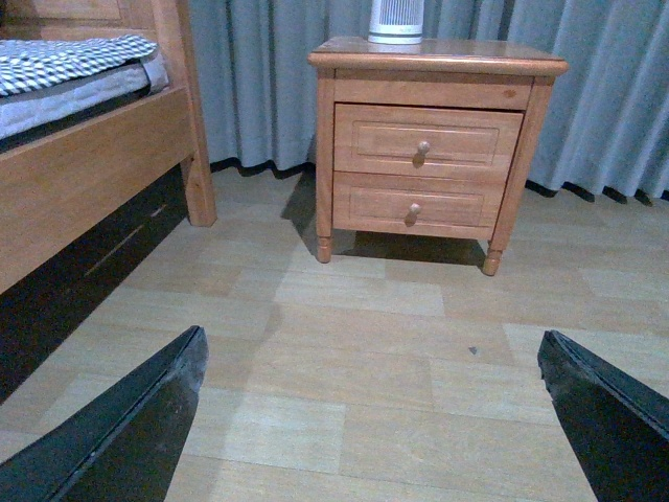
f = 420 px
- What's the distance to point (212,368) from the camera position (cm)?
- 74.9 cm.
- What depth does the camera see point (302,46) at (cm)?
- 116.5 cm.
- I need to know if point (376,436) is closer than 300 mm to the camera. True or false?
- False.
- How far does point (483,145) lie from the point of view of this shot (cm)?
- 82.5 cm.
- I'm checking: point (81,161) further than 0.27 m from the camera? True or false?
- True.
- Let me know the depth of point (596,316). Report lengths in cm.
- 88.6 cm.
